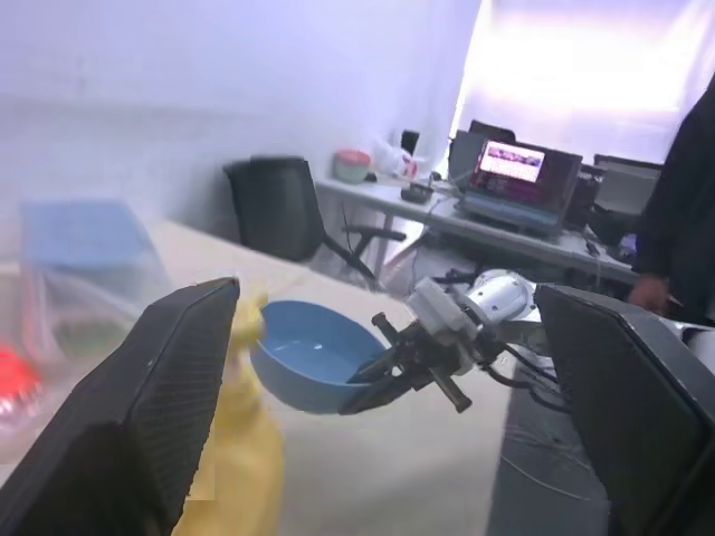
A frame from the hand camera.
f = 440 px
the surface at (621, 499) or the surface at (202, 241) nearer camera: the surface at (621, 499)
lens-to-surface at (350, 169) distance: 153.1 centimeters
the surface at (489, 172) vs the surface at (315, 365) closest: the surface at (315, 365)
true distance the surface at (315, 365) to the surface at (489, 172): 130.1 centimeters
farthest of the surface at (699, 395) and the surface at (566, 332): the surface at (566, 332)
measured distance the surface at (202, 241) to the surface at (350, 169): 75.0 centimeters
